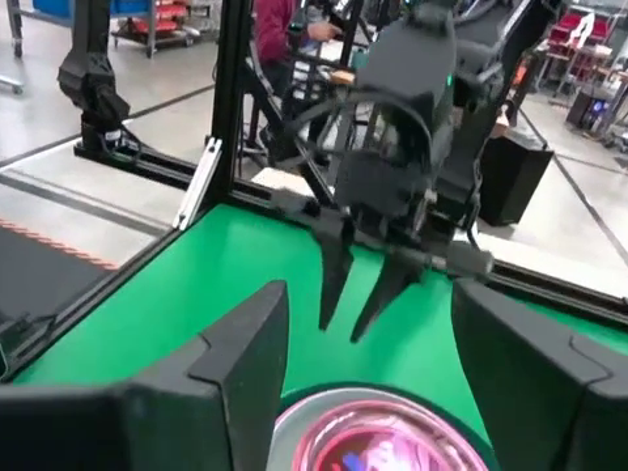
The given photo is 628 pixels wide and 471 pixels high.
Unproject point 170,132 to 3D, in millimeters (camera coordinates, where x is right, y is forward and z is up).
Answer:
(-1073, 3210, 772)

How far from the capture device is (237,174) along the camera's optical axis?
791mm

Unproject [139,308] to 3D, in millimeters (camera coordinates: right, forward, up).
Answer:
(-199, 489, -83)

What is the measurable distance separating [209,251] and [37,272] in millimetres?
1321

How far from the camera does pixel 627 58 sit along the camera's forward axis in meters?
4.730

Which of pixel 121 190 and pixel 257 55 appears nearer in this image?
pixel 257 55

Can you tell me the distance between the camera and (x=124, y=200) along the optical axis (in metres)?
2.226

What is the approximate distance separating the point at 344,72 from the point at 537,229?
6.532 ft

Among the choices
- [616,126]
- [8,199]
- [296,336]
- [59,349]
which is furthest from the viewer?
[616,126]

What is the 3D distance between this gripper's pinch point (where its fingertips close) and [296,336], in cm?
40.0

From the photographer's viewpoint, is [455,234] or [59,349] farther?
[455,234]

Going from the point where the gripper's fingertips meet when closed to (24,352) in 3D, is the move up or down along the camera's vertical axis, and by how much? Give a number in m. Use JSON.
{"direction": "down", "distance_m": 0.091}

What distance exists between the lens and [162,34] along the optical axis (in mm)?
5220

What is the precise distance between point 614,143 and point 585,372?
625.3 cm

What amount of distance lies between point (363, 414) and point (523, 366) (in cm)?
33.3

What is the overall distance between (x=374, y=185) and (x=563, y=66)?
6052mm

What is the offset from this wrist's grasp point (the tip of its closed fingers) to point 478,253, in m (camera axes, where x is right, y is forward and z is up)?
(0.103, 0.188, 0.006)

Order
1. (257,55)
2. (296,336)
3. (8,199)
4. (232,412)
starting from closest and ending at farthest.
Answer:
(232,412) < (296,336) < (257,55) < (8,199)

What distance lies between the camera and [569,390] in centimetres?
6.0

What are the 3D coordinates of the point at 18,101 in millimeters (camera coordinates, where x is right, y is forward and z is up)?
(-2185, 3180, 995)

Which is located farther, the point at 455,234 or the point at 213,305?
the point at 455,234

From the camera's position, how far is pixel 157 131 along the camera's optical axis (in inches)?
125.40

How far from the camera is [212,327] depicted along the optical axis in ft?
0.259

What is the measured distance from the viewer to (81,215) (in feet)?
6.693

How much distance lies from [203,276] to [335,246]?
281 millimetres

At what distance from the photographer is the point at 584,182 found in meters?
4.160

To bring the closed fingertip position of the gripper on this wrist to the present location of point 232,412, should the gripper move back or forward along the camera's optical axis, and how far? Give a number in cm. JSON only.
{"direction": "back", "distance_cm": 4.5}
